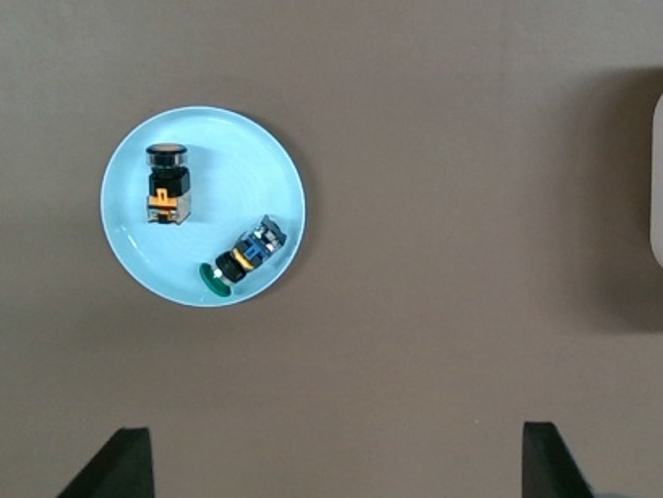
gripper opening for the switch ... 3.6 centimeters
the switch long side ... 6.9 centimeters
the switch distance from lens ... 55.1 centimeters
